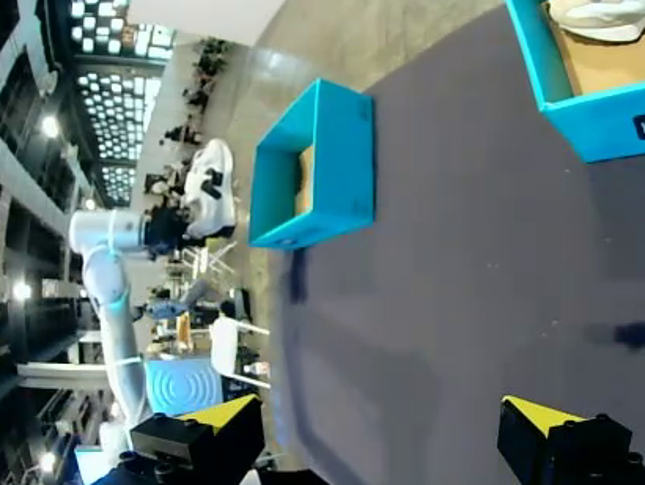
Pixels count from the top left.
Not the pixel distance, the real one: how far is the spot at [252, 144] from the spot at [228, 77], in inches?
141.9 inches

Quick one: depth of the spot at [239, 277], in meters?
4.167 meters

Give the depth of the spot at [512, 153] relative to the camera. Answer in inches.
15.5 inches

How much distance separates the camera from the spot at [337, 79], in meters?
2.554 meters

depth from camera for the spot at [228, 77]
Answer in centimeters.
669.9 centimeters

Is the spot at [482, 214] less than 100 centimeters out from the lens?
Yes

